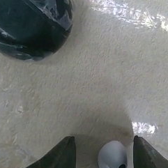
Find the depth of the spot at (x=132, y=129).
about 152 mm
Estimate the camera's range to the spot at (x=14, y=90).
about 142 mm
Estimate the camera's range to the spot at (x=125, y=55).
about 142 mm
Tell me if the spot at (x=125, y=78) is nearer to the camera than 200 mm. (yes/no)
yes
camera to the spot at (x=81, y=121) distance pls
about 148 mm
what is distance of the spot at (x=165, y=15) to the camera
about 140 mm
